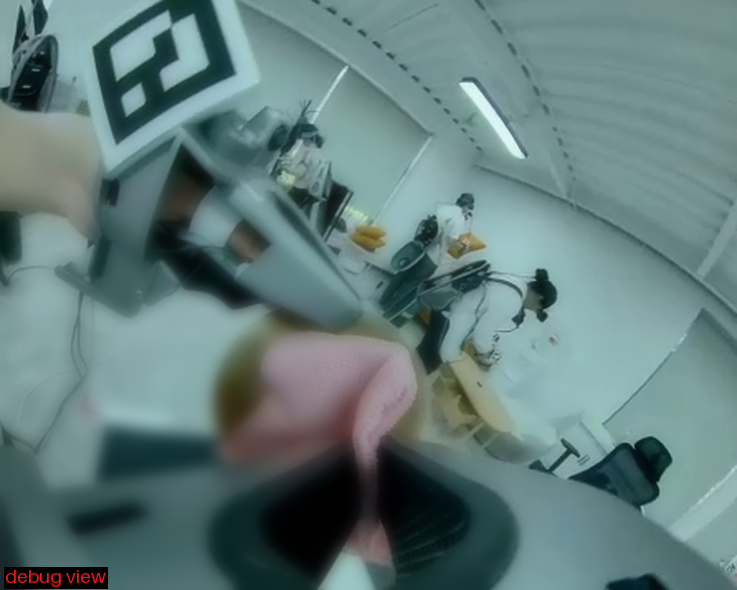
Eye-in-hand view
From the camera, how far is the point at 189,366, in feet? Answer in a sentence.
The picture puts the point at 189,366 at a depth of 3.7 ft.

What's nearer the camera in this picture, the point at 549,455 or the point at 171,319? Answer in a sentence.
Of the point at 549,455 and the point at 171,319, the one in front from the camera's view is the point at 171,319.

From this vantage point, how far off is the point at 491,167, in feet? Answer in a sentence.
In this image, the depth of the point at 491,167 is roughly 12.1 ft.

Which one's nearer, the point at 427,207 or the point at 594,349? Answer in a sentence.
Comparing how far the point at 427,207 and the point at 594,349 are from the camera, the nearer is the point at 594,349.

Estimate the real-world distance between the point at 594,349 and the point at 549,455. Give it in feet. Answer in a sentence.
As the crow flies, the point at 594,349 to the point at 549,455 is 4.1 ft.

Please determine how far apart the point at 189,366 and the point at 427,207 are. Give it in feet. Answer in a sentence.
A string stretched from the point at 189,366 to the point at 427,207 would measure 13.9 ft.

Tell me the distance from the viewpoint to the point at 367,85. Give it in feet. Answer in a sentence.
Judging by eye, the point at 367,85 is 9.6 ft from the camera.

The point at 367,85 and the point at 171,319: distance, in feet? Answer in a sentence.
Measured in 3D, the distance from the point at 367,85 to the point at 171,319 is 12.1 ft.

